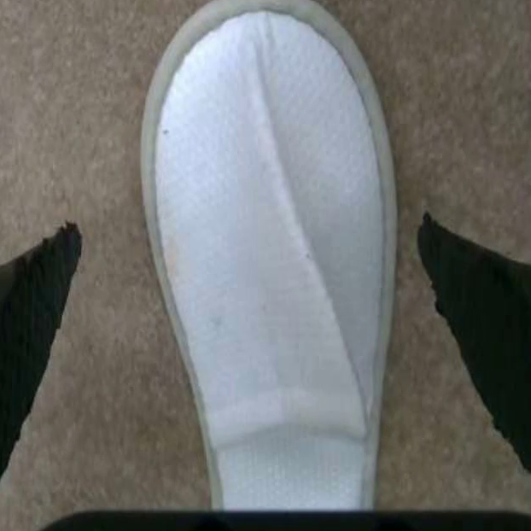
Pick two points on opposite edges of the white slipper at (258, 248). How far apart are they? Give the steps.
Actual size ≈ 11.6 cm
Opposite edges: (152, 248), (394, 248)
Size in the image = 394 − 152 = 242 px
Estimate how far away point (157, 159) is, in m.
0.188
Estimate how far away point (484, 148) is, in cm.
18.9
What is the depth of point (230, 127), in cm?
16.9
